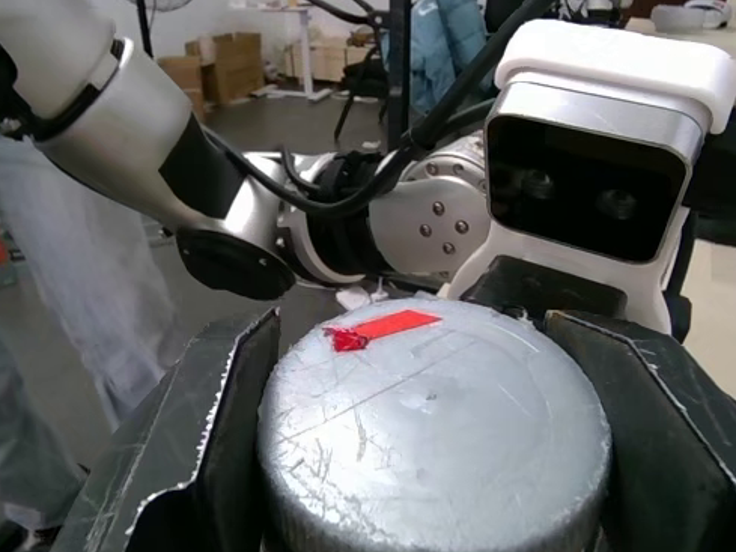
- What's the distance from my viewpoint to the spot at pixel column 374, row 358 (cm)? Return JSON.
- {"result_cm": 8.3}
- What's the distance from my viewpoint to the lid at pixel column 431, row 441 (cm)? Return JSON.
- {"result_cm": 7.2}
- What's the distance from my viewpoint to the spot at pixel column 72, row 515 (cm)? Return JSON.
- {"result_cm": 5.9}
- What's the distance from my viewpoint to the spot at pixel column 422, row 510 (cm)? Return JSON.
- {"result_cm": 6.4}
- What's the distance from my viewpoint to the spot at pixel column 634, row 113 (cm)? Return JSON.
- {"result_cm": 11.0}
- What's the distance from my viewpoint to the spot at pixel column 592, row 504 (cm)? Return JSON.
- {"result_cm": 6.7}
